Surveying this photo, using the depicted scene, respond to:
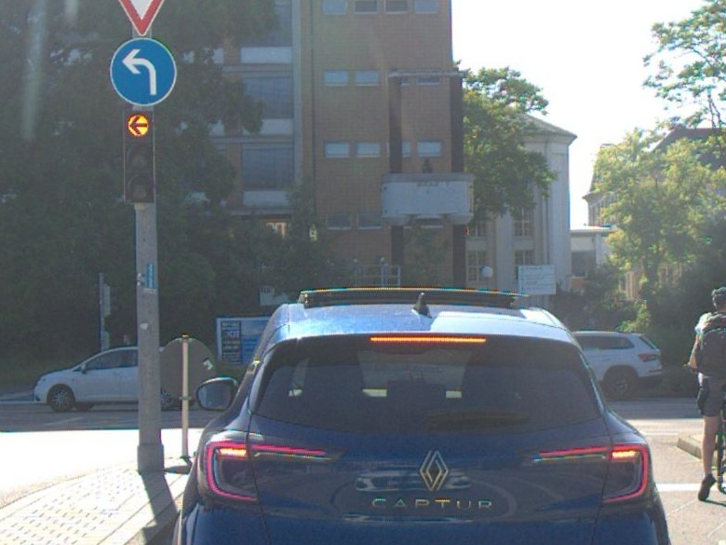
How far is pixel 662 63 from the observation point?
68365 mm

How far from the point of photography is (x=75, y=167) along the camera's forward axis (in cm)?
5193

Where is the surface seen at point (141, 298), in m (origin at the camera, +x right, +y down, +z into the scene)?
(-7.77, 0.90, 53.28)

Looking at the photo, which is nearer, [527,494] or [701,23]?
[527,494]

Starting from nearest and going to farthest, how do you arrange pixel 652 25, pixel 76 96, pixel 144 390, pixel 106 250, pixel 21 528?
pixel 21 528, pixel 144 390, pixel 76 96, pixel 106 250, pixel 652 25

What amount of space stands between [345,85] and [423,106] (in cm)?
431

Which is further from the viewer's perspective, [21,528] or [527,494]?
[21,528]

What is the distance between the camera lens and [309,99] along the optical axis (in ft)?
262

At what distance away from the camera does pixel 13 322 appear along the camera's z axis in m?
51.9

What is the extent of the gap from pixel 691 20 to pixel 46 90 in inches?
1205

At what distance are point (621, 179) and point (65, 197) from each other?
35.9 meters

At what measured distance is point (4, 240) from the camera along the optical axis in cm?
5047

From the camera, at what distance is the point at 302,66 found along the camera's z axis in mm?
79916

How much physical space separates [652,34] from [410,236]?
46.0ft

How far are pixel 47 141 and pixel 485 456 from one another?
4773 centimetres

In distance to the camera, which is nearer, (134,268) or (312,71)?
(134,268)

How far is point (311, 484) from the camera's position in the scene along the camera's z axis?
486 cm

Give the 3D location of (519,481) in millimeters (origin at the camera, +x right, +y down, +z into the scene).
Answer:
(509, 647, 4859)

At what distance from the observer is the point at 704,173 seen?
78.3 meters

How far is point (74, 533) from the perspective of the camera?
9841 mm

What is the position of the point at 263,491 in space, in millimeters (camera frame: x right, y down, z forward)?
(-325, 684, 4930)

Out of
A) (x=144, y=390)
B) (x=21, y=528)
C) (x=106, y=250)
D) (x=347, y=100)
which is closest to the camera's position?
(x=21, y=528)

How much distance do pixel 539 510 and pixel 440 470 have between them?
0.38 meters
